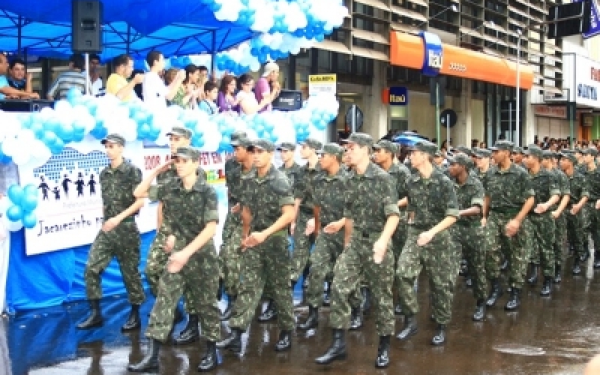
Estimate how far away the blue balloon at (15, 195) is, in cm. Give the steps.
Edge pixels: (15, 184), (15, 204)
True span ~ 20.9 cm
Apparent span = 204 - 184 = 20 px
Focal length ~ 830 px
Distance = focal length * true span / apparent span = 830 * 20.9 / 20 = 867.4 cm
